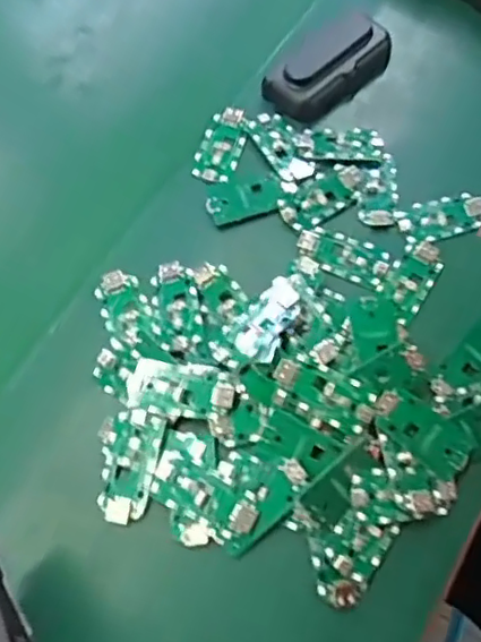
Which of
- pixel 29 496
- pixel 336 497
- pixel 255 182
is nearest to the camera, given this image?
pixel 336 497

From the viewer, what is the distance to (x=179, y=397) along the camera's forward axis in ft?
1.370

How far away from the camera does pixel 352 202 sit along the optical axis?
0.470 m

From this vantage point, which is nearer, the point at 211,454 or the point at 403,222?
the point at 211,454

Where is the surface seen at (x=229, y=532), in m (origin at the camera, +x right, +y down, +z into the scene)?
(-0.005, 0.123, 0.390)

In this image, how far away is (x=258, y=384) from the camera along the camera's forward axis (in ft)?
1.360

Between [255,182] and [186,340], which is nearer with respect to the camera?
[186,340]

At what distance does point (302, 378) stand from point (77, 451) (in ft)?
0.484

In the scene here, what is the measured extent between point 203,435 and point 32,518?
11.4cm

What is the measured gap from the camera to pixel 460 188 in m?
0.727

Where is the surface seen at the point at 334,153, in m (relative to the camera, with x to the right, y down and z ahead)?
(0.070, -0.124, 0.482)

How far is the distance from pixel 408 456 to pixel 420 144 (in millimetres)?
412

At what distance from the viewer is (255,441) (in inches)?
16.19

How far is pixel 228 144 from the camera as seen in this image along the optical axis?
1.633 ft

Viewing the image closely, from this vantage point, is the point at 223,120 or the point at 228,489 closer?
the point at 228,489

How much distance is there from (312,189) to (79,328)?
0.186 meters

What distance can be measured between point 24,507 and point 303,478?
0.173 meters

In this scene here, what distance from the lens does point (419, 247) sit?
455mm

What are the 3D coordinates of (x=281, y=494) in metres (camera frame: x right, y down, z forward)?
(0.025, 0.103, 0.394)

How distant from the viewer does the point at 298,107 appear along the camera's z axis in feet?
1.635

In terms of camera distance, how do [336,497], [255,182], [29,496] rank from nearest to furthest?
[336,497]
[29,496]
[255,182]

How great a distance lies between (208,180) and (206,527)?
242mm

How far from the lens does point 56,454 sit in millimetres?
433
